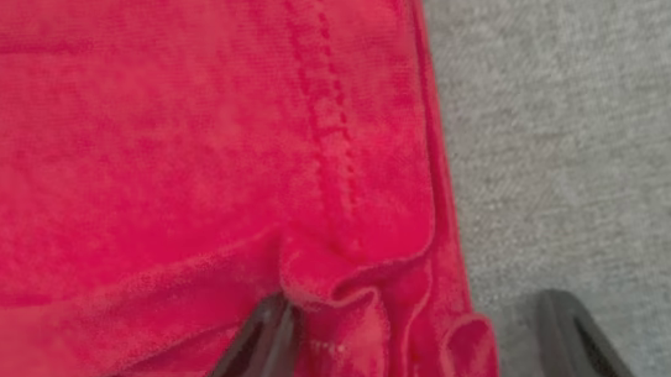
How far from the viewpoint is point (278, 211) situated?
9.5 cm

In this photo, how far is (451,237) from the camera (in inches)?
3.65

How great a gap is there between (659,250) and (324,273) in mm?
53

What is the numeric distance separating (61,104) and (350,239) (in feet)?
0.160

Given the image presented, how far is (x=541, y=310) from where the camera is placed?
3.62 inches

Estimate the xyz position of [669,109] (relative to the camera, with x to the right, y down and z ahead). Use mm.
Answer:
(52, -12, 92)

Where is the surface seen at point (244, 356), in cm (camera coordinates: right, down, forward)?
(-1.3, 2.4, 8.7)

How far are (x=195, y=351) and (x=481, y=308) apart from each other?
1.80 inches

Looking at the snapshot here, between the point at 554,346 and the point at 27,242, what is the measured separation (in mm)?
82

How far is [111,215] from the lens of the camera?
0.097 meters

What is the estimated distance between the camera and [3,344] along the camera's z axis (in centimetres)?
9.6

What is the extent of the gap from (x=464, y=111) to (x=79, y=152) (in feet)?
0.195

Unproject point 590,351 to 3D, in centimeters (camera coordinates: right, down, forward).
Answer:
(3.8, 2.4, 8.6)

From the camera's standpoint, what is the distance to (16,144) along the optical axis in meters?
0.099

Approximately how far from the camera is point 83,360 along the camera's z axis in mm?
96

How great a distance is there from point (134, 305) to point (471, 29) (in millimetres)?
68

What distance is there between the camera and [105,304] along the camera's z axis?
0.314ft

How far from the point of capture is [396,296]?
0.301 feet
